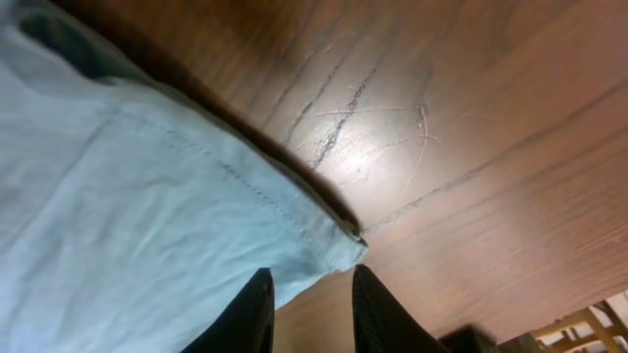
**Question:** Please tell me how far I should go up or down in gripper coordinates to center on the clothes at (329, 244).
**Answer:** Down by 2.3 cm.

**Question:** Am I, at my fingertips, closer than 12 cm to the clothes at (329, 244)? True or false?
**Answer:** True.

